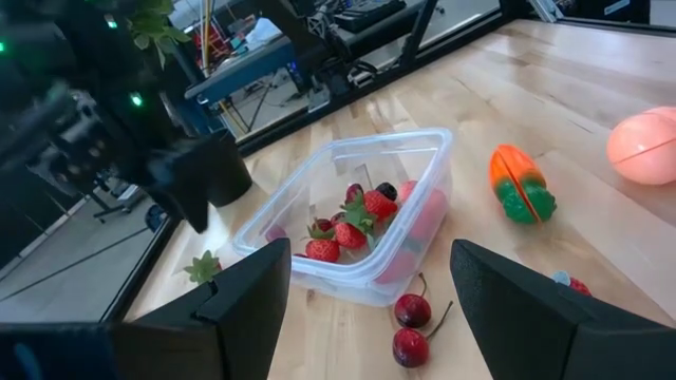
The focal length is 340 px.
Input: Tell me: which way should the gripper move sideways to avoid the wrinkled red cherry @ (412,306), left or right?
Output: Left.
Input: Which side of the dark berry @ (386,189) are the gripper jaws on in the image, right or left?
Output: Left.
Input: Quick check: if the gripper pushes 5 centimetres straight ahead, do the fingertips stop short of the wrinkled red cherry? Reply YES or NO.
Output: YES.
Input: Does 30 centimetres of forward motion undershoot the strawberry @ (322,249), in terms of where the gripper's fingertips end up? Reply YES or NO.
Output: NO.
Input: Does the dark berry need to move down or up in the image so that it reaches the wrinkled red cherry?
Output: Down.
